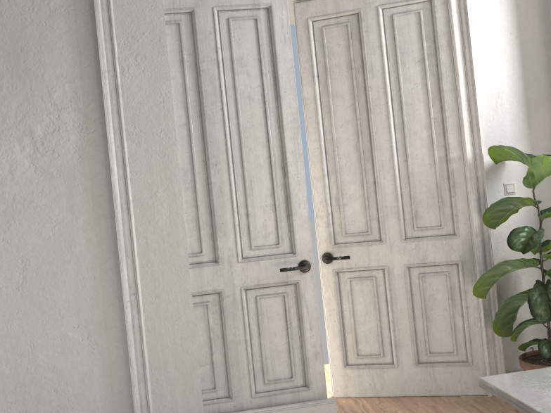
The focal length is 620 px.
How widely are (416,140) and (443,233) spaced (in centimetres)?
66

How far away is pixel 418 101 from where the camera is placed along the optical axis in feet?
13.8

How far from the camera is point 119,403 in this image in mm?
3804

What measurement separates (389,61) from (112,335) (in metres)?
2.55

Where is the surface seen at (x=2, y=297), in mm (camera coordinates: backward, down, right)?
(-3719, 540, -1625)

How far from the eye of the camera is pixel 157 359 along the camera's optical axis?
3.84 metres

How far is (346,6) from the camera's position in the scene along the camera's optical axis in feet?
14.1

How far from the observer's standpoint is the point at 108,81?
3796mm

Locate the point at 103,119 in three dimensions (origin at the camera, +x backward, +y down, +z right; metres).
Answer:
(-3.81, -0.53, -1.05)

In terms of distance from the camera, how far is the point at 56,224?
376 centimetres

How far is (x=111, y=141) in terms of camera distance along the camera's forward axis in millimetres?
3783

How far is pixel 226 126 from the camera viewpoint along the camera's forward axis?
393cm

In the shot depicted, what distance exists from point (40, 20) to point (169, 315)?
6.42 ft

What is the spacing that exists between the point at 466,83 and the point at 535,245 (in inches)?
47.5

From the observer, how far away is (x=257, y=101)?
13.0ft

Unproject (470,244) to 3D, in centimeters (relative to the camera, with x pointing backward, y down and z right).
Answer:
(-414, 25, 129)

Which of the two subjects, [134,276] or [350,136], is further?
[350,136]

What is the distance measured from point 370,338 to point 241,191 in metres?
1.40

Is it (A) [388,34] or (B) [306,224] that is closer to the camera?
(B) [306,224]

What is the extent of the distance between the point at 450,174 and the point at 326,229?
91 centimetres

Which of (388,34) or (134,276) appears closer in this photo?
(134,276)
